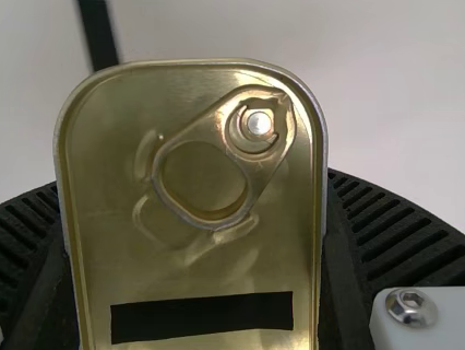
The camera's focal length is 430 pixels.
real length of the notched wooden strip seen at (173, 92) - no notched wooden strip visible
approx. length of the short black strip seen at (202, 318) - 38 millimeters
